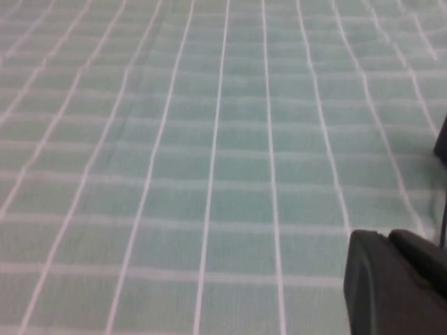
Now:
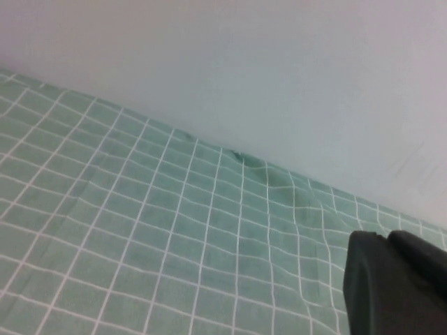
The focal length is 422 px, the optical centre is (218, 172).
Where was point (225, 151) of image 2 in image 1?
out of view
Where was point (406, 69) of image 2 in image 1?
out of view
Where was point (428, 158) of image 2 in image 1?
out of view
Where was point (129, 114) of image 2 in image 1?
out of view
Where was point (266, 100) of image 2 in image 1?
out of view
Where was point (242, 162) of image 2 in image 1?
out of view
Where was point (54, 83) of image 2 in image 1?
out of view
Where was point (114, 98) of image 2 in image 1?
out of view
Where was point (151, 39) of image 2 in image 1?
out of view
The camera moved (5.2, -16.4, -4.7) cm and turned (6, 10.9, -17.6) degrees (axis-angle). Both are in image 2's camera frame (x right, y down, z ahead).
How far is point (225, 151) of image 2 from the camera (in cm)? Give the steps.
Match in image 1: out of view, so can't triangulate
Estimated depth ≈ 77.4 cm
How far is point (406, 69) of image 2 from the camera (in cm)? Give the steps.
Match in image 1: out of view, so can't triangulate
Estimated depth ≈ 64.4 cm
